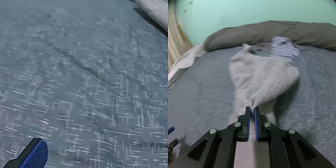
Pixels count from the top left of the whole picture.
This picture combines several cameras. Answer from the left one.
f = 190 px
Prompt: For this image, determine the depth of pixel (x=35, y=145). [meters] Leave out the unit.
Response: 0.101

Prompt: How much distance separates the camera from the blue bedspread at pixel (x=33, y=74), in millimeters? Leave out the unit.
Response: 262

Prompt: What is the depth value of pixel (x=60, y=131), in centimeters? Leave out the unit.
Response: 20.0

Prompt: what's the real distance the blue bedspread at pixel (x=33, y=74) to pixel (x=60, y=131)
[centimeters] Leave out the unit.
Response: 9.9

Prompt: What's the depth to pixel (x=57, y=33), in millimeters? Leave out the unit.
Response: 345

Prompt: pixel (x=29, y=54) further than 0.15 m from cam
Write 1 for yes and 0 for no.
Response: 1

